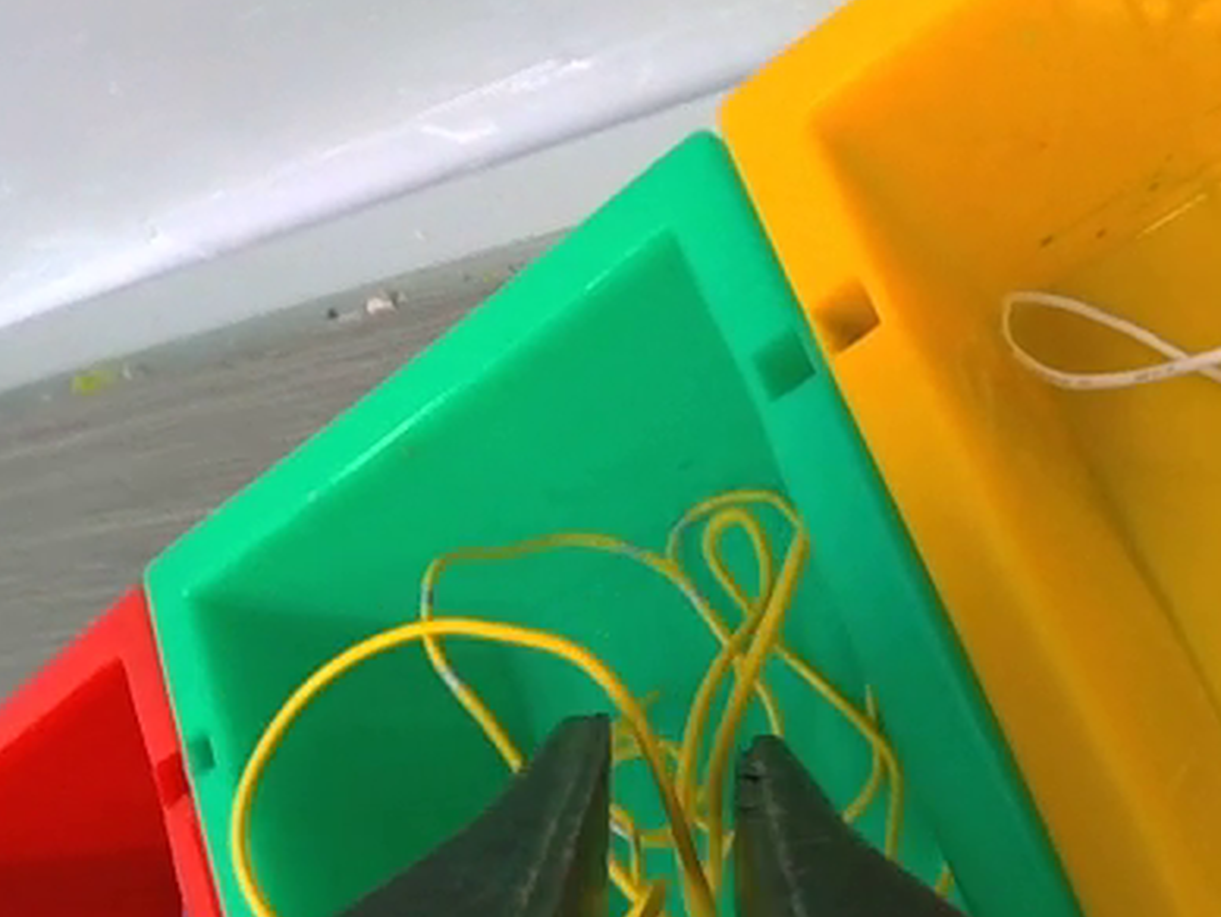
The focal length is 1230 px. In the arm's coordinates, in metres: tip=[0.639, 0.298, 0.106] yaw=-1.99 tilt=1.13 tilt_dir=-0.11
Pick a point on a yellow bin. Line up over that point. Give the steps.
Yellow bin: at (1043, 108)
Where the gripper would land: (882, 772)
Gap right in the image ≈ 0.046 m
Gap up in the image ≈ 0.076 m
Image right, in the arm's axes = (cos(yaw), sin(yaw)) = (cos(-1.99), sin(-1.99)) = (-0.407, -0.913)
Image up, in the arm's axes = (-sin(yaw), cos(yaw)) = (0.913, -0.407)
Move = gap right × image right + gap up × image up = 0.046 × (-0.407, -0.913) + 0.076 × (0.913, -0.407) = (0.051, -0.073) m
New position = tip + move = (0.639, 0.298) + (0.051, -0.073) = (0.690, 0.225) m
Distance to move = √(0.051² + (-0.073)²) = 0.089 m
Lined up before moving (within 0.02 m)? 0.089 ≥ 0.02, so no
